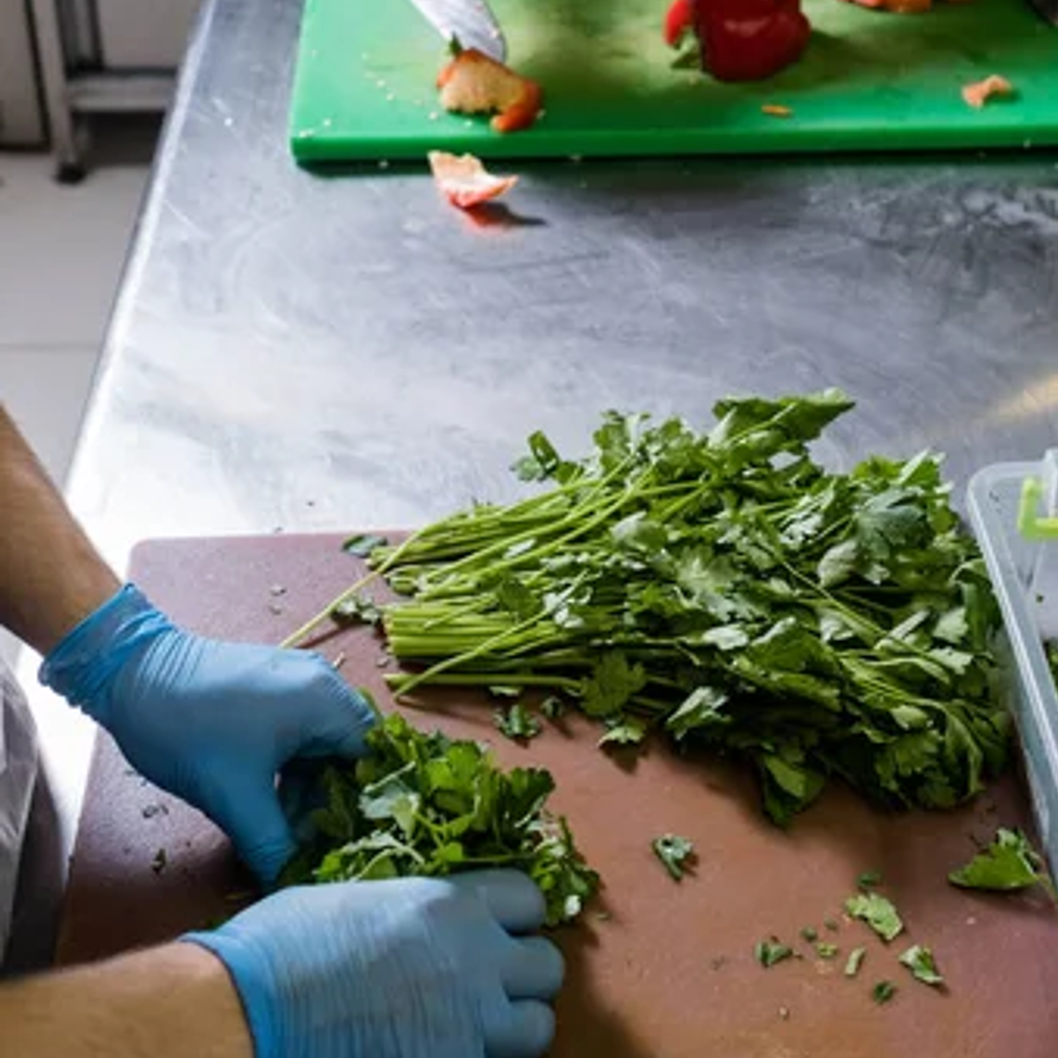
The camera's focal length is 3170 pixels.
What's the range from the camera to the blue glove on left hand seen at 207,716?
=> Approx. 146cm
What's the range from the camera to the bunch of parsley seen at 728,603?
=> Approx. 152cm
What's the range from the camera to the blue latex glove seen at 391,1000?
=> Approx. 134cm
What's the range from the camera to the surface at 170,466?
=> Approx. 174cm
What's the range from the camera to the surface at 753,485?
=> Approx. 161cm
What's the range from the camera to the surface at 887,772?
=> Approx. 148cm
Depth to the surface at 638,1031, please.
=> Approx. 140cm
